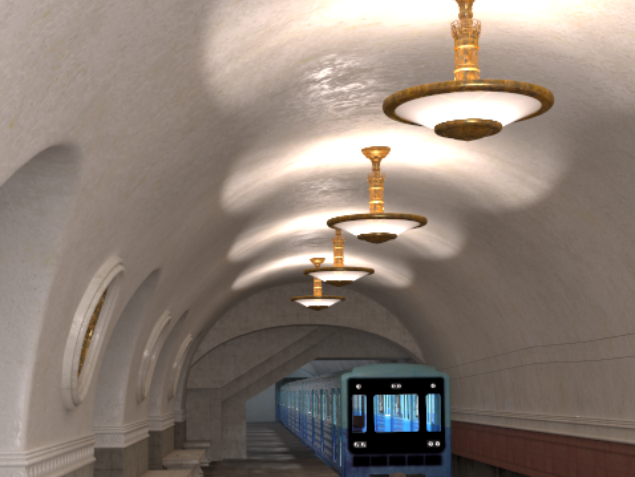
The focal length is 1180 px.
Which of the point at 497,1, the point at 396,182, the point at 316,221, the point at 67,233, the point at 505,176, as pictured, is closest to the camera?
the point at 67,233

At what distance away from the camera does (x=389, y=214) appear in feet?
37.3

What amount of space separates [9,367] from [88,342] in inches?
79.5

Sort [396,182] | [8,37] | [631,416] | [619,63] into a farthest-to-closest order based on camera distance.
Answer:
[396,182]
[631,416]
[619,63]
[8,37]

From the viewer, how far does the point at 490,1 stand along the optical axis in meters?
7.53

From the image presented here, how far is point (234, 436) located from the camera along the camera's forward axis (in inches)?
1105

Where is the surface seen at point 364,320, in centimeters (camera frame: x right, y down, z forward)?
(105, 184, 2615)

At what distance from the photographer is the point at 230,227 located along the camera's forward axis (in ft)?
45.9

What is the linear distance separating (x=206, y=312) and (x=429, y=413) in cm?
491

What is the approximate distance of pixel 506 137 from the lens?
1070 centimetres

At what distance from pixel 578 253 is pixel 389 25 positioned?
5.41 meters

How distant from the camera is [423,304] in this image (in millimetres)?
22266

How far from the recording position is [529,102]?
6.87m

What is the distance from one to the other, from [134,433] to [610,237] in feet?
21.2

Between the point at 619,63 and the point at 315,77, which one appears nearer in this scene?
the point at 619,63

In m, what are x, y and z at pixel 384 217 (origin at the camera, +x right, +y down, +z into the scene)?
(0.64, -0.20, 11.36)

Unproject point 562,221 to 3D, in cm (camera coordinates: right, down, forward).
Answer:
(251, -17, 1215)

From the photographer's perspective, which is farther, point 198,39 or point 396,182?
point 396,182

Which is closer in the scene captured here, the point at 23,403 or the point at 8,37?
the point at 8,37

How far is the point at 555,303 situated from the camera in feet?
47.4

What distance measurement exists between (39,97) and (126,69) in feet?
3.09

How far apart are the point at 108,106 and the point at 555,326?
32.3ft

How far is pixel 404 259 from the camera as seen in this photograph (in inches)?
764
